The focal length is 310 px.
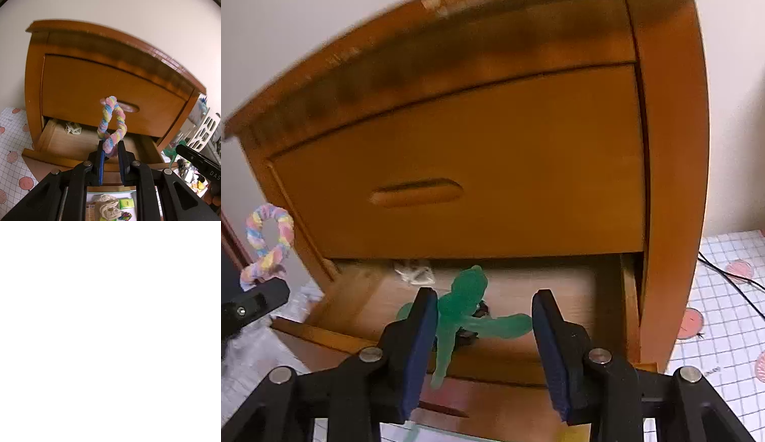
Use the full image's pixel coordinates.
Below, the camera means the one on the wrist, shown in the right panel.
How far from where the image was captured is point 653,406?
6.0 centimetres

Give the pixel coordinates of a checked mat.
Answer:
[744, 337]

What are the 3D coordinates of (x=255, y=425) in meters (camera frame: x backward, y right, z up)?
(-0.042, -0.051, -0.046)

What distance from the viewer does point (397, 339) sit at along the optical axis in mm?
81

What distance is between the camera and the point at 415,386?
0.072 meters

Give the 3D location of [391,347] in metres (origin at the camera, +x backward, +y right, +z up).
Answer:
(-0.078, -0.027, -0.035)

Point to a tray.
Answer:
(409,438)

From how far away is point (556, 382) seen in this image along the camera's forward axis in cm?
7.7

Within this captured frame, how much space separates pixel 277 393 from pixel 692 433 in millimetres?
92

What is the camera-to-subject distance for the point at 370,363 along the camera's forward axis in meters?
0.067

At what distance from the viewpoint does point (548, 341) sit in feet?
0.291

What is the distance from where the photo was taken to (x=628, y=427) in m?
0.049

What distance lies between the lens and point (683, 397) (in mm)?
54

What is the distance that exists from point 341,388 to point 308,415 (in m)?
0.014

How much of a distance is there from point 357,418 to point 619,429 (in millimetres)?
53
